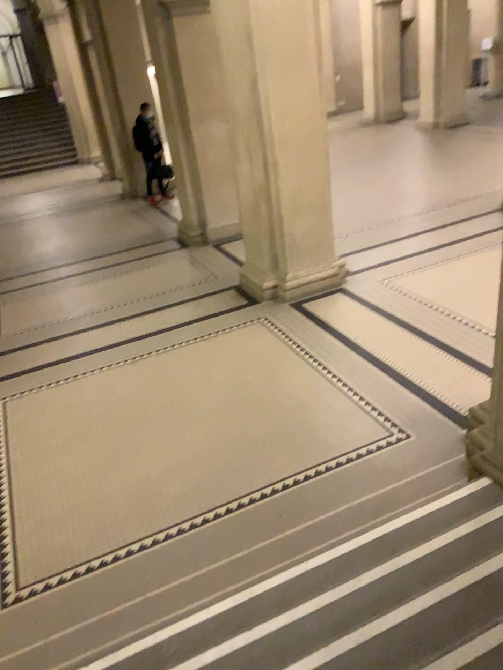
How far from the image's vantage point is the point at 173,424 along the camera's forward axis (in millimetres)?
4375

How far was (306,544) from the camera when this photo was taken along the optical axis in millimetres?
3102

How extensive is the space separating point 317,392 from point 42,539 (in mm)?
2261

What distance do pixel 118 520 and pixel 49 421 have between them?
4.79ft

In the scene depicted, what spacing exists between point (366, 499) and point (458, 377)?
1.53 m

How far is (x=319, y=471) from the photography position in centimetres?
368

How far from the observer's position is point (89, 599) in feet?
9.78

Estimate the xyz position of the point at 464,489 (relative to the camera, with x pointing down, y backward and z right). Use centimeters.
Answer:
(95, -324, 125)

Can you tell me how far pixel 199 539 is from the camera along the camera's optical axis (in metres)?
3.29

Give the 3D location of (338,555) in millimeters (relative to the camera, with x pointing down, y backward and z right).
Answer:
(1146, -2795, 442)

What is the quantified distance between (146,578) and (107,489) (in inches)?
32.9

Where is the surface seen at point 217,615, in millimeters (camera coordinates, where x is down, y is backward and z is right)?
(1369, -2639, -156)

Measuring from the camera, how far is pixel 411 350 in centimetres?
478

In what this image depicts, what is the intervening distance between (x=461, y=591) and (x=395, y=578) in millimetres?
330

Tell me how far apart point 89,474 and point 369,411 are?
2.09 metres

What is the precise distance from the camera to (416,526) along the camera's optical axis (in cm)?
289

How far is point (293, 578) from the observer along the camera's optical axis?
9.04ft

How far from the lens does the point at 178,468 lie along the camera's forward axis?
3.88 metres
